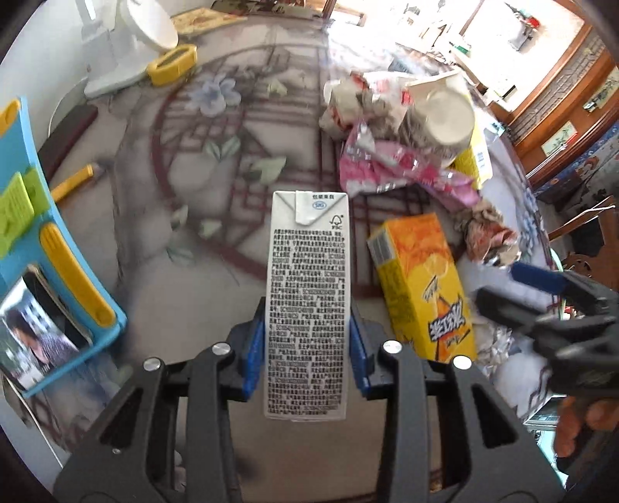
distance from the patterned worktop near (201,271) to the white carton near (308,302): 10.3cm
the white carton width across: 3.7cm
the patterned worktop compared to the white carton, nearer: The white carton
